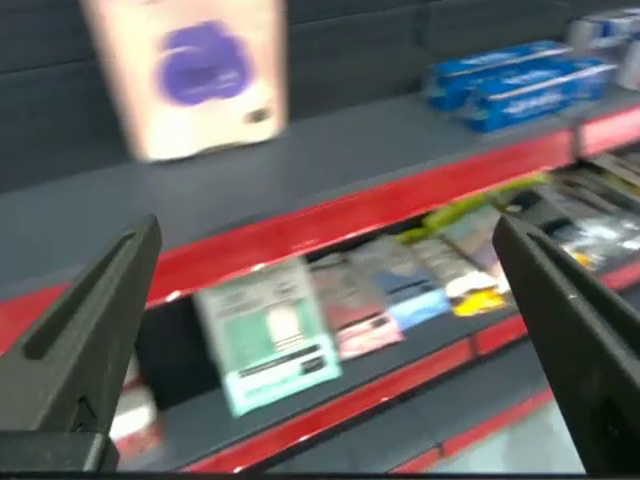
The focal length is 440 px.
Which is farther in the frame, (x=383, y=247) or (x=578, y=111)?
(x=383, y=247)

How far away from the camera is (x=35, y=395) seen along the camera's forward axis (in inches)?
2.68

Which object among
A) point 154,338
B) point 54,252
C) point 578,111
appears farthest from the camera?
point 154,338

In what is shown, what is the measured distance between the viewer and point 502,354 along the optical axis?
3.980 ft

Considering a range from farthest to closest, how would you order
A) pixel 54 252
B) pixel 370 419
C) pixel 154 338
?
pixel 370 419 > pixel 154 338 > pixel 54 252

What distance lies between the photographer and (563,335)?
9.8cm

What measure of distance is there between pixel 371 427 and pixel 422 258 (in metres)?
0.457

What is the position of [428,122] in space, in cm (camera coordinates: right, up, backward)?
(12.2, 13.3, -51.0)

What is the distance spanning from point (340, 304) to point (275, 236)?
1.450ft

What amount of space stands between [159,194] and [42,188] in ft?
0.441

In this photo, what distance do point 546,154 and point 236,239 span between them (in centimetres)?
36.1

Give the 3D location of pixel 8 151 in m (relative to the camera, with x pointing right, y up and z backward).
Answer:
(-0.377, 0.107, -0.511)

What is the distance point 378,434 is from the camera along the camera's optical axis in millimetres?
1064

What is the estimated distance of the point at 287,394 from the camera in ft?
2.310

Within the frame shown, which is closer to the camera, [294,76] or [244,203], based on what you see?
[244,203]

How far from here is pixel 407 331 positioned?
31.89 inches

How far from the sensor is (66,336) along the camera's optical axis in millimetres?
81

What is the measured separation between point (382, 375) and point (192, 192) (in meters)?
0.483

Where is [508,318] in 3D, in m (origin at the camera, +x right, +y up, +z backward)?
(0.353, -0.148, -0.847)

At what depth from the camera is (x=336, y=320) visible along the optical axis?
790mm

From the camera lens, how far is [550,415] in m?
1.218

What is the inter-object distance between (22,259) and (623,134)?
0.670m

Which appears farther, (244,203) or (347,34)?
(347,34)
